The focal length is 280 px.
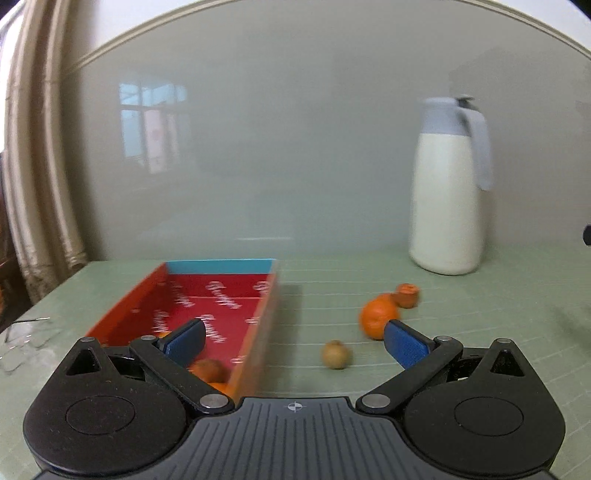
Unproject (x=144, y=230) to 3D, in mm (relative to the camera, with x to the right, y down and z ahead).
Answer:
(-339, -56, 558)

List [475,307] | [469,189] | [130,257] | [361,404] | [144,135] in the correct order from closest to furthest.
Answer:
[361,404] → [475,307] → [469,189] → [144,135] → [130,257]

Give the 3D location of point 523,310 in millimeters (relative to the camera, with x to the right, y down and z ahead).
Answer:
(298, 72, 264)

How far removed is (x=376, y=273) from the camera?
1.334 ft

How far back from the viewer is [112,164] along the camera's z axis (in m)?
0.509

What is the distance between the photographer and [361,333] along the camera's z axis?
0.939 ft

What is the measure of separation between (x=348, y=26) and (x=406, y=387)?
1.764ft

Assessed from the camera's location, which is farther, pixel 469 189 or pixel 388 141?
pixel 388 141

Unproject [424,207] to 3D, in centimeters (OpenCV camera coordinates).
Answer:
(18.9, -7.0, 36.9)

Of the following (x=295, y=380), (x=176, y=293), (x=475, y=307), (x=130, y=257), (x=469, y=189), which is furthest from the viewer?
(x=130, y=257)

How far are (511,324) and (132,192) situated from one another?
71.7cm

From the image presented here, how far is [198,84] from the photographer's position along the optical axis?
0.431m

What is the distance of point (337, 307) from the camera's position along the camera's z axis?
0.338m

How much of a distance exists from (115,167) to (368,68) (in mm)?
565

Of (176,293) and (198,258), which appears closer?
(176,293)

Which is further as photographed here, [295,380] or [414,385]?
[295,380]

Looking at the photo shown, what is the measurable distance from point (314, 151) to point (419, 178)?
18.6 centimetres

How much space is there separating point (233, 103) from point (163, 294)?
13.78 inches

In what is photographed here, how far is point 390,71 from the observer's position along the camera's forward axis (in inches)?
15.16

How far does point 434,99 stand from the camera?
0.307m

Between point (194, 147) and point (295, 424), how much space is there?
528mm

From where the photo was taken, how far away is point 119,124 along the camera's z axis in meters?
0.473

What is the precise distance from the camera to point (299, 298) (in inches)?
14.37
